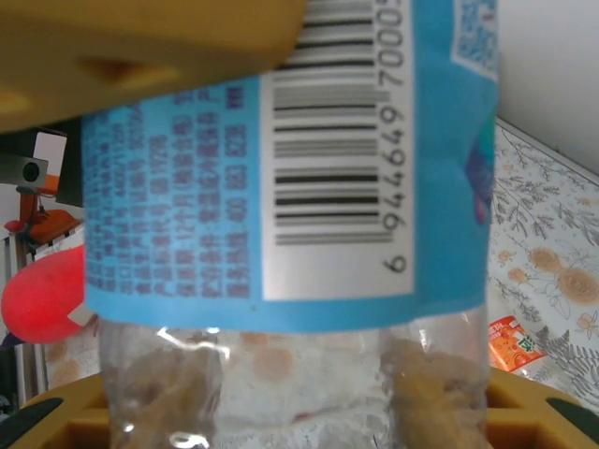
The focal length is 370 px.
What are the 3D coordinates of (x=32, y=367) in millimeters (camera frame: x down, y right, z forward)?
(183, -341, 465)

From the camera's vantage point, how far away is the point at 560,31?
0.448 metres

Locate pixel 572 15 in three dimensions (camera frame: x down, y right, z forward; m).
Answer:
(-0.243, 0.317, 0.428)

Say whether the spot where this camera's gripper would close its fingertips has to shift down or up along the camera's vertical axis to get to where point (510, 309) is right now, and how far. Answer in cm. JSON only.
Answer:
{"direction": "down", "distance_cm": 5.7}

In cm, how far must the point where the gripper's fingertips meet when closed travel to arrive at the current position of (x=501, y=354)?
29.4

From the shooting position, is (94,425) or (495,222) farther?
(495,222)

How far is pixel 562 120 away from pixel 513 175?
0.115 meters

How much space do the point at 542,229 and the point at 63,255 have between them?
0.593m

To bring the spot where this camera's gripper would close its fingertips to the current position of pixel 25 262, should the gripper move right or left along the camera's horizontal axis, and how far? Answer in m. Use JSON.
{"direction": "left", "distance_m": 0.454}

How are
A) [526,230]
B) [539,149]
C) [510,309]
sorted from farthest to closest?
[539,149], [526,230], [510,309]

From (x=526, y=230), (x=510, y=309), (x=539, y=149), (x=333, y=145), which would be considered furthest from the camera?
(x=539, y=149)

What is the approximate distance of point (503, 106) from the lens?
586 millimetres

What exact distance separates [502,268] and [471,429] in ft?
1.369

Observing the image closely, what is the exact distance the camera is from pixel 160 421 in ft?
0.187

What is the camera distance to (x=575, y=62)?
45.2cm

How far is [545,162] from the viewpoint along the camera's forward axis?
1.603 ft

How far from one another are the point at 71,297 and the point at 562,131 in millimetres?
680

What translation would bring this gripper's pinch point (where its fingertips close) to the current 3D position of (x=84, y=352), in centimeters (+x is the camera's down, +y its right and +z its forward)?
(13.0, -27.6, 37.3)

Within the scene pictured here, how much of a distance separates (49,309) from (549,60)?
0.691 m

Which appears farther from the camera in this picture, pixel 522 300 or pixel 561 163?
pixel 561 163

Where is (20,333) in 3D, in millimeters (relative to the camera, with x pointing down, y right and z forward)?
(126, -321, 418)

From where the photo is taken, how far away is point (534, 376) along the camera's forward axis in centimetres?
35.2

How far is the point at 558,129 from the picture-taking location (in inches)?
20.54

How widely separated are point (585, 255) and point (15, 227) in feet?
2.715

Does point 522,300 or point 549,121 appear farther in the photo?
point 549,121

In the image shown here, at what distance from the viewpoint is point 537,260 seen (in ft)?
1.363

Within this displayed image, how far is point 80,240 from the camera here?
59.8 cm
